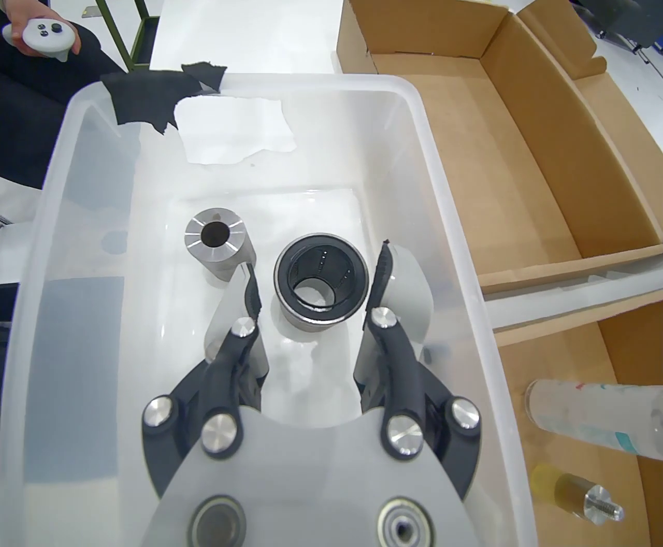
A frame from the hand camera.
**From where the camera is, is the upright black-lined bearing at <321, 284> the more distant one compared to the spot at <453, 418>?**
yes

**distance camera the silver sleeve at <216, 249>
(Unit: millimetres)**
154 mm

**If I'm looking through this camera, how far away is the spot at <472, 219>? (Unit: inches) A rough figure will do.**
9 in

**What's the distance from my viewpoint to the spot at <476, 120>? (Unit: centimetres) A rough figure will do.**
28 cm

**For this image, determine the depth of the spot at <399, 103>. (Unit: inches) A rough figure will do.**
6 in

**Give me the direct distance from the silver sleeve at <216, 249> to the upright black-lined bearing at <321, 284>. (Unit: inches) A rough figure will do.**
3 in

